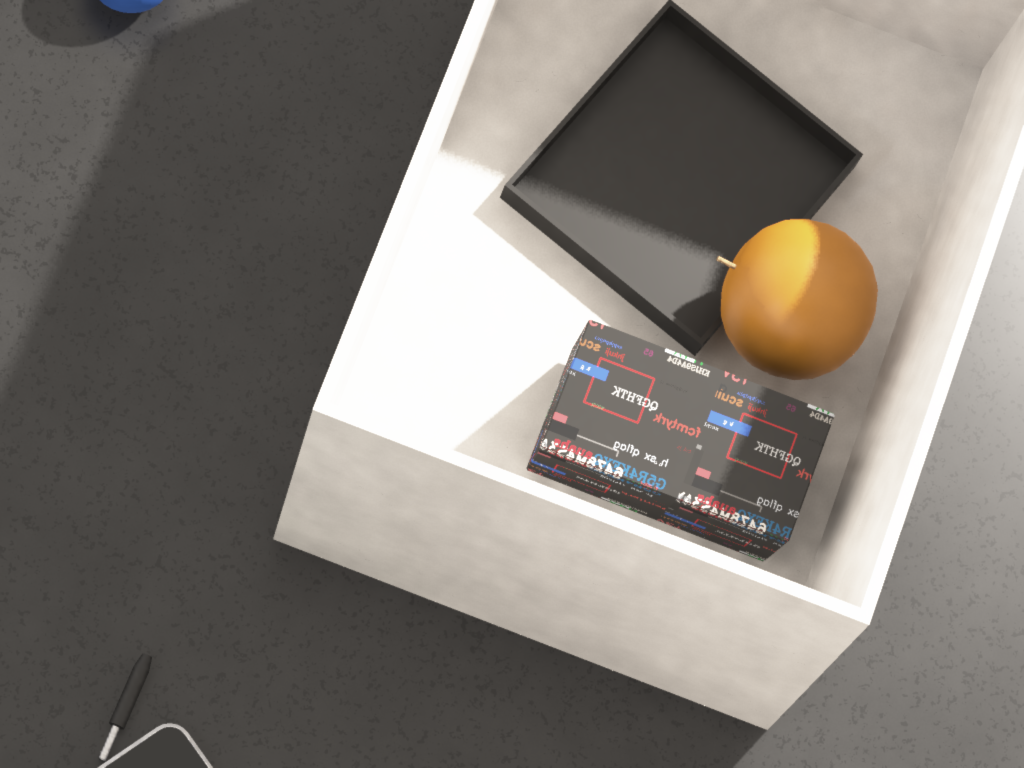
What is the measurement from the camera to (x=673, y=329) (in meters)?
1.903

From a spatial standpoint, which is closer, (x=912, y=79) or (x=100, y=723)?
(x=100, y=723)

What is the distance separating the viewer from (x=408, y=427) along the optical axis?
188.0 centimetres

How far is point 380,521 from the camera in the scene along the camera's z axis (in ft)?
5.796

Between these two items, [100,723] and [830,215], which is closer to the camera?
[100,723]

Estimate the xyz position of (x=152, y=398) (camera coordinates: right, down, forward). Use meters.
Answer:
(-0.177, 0.007, 1.869)

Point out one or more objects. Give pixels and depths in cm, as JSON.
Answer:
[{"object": "box", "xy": [680, 441], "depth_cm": 181.5}, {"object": "tray", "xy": [677, 172], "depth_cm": 193.7}]

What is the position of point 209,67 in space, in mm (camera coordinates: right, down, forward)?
(-154, -161, 1925)

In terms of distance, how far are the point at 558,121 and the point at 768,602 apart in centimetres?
36.2

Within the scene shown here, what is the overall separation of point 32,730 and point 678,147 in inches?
17.50

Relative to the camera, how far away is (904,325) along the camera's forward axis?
6.206 feet

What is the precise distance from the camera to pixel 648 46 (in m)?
1.955

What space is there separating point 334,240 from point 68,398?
0.157m

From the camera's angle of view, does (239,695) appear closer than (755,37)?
Yes

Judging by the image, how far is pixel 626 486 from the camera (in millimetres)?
1828

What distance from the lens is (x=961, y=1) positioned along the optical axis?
6.298 ft

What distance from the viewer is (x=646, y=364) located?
1.820m

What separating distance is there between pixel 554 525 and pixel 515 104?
331 millimetres
